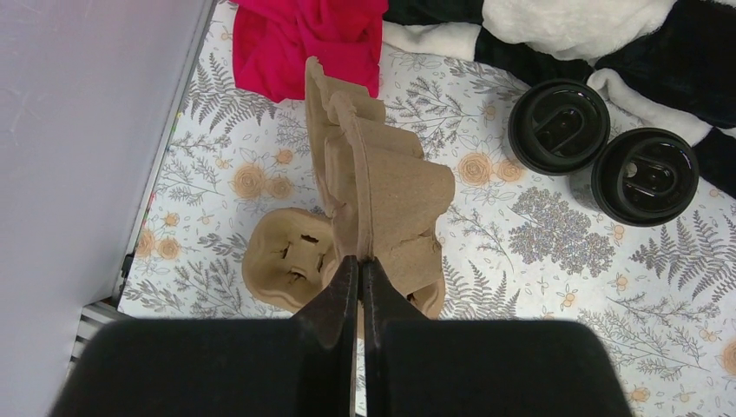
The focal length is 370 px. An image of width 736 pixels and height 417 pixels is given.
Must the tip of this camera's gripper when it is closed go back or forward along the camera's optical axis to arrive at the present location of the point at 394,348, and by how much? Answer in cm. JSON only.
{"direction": "back", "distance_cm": 11.6}

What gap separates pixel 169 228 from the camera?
48.7 centimetres

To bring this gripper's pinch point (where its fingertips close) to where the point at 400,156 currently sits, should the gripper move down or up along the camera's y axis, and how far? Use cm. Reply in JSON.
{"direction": "up", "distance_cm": 4.1}

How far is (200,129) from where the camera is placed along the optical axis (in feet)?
1.574

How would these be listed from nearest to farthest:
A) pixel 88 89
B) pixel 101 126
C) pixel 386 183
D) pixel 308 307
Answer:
pixel 308 307, pixel 386 183, pixel 88 89, pixel 101 126

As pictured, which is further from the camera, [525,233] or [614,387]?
[525,233]

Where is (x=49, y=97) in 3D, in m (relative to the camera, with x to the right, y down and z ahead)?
(-0.312, -0.112, 0.359)

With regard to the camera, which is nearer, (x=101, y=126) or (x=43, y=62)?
(x=43, y=62)

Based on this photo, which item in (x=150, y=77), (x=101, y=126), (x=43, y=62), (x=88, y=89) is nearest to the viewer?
(x=43, y=62)

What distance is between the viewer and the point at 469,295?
448 millimetres

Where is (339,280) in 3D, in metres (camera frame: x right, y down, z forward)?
(-0.009, 0.021, 0.114)

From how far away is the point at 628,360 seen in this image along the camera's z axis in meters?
0.431

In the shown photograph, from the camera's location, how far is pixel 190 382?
0.031 metres

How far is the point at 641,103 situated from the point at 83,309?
730mm

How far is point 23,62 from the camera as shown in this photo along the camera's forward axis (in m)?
0.329

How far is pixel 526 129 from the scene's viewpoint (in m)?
0.335

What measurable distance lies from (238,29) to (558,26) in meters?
0.350

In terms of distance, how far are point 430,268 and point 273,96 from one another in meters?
0.350

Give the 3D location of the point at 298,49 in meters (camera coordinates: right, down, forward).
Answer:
(-0.079, -0.181, 0.411)

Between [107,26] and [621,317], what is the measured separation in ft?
2.151

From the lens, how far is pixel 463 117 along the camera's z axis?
1.458ft

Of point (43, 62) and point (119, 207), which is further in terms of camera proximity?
point (119, 207)

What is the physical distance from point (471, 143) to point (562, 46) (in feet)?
0.440

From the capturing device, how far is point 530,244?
43.9cm

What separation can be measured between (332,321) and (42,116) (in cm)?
43.4

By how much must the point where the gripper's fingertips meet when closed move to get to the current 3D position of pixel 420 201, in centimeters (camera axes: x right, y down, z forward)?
(2.3, -2.3, 0.1)

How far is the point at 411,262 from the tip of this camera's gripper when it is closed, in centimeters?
2.6
